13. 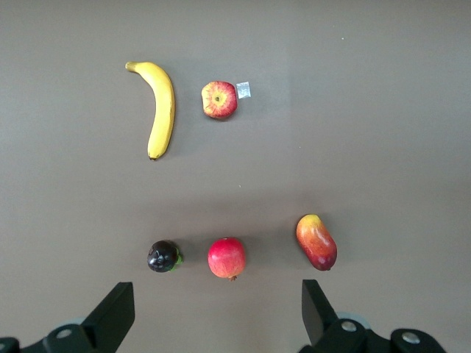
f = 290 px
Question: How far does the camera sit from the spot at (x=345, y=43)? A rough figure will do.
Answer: 22in

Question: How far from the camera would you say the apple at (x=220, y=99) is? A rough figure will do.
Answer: 20in

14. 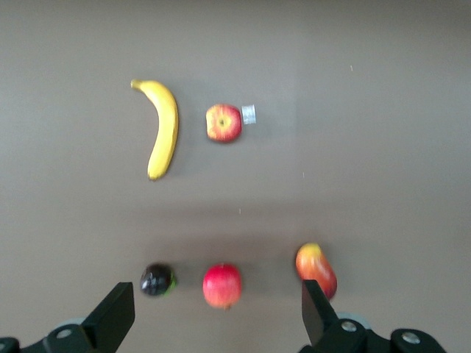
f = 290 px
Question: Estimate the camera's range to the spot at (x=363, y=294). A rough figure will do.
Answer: 23in

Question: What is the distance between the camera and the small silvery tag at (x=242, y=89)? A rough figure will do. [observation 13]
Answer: 22in

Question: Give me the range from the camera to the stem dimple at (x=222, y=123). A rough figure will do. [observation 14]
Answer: 20in

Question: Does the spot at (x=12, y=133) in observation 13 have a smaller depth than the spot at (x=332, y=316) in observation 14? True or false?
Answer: False

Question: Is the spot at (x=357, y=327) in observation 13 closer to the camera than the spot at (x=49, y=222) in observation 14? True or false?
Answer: True

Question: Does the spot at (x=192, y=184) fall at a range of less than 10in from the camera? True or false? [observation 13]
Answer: False

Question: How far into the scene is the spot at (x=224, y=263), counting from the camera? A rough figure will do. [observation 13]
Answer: 22in

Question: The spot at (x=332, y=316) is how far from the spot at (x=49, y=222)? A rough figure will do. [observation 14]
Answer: 25in

